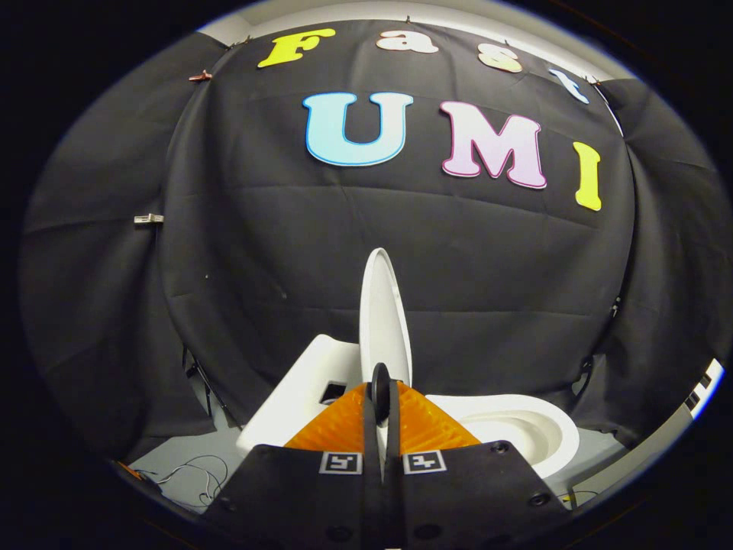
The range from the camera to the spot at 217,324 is 77.7 cm.
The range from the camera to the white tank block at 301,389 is 33.7 cm.
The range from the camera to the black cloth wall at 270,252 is 70.0 cm.
